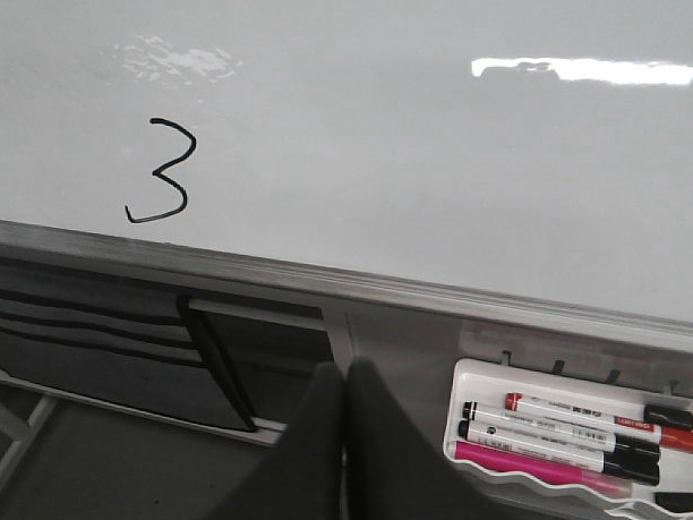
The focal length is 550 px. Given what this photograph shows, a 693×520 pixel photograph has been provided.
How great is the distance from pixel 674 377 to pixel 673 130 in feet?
0.683

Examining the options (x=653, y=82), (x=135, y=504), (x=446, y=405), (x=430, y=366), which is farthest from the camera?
(x=135, y=504)

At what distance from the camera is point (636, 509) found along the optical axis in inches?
15.87

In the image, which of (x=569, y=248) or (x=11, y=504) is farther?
(x=11, y=504)

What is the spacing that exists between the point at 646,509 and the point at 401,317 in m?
0.219

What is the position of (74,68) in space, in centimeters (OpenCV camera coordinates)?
(-18.3, -12.9, 37.5)

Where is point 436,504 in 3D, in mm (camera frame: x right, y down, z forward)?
(11, 29, 67)

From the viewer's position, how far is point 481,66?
0.300 meters

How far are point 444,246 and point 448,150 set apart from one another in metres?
0.058

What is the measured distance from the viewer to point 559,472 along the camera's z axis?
1.385 ft

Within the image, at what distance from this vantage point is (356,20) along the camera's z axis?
31.2cm

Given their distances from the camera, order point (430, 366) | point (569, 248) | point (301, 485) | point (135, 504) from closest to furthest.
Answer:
point (301, 485)
point (569, 248)
point (430, 366)
point (135, 504)

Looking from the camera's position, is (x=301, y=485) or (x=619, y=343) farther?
(x=619, y=343)

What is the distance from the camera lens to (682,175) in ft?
0.946

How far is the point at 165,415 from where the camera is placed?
0.763 m

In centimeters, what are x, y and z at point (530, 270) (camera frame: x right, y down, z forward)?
(10.8, 0.6, 32.7)

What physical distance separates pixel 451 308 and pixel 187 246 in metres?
0.189

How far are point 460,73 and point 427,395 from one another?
1.075 feet

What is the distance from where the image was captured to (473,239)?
33.1cm

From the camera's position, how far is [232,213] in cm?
37.4

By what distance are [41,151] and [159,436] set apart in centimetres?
96.1

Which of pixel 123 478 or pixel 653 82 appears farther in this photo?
pixel 123 478

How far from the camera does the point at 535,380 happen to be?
0.453 meters
